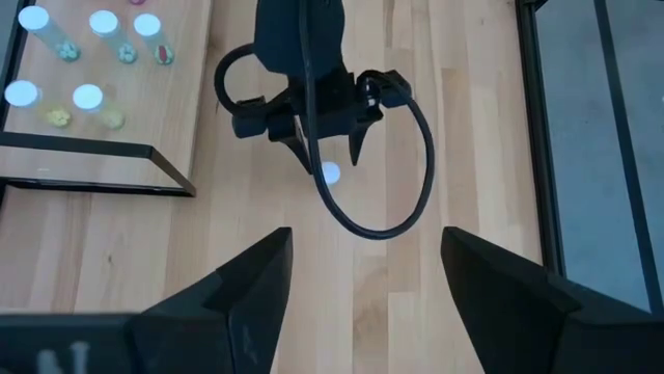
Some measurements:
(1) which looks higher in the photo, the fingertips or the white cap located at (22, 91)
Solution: the white cap located at (22, 91)
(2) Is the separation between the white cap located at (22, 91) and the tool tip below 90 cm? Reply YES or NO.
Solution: YES
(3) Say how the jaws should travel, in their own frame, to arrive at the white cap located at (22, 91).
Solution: left: 30.8 cm, up: 2.7 cm and forward: 23.4 cm
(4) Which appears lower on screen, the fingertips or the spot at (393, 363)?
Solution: the spot at (393, 363)
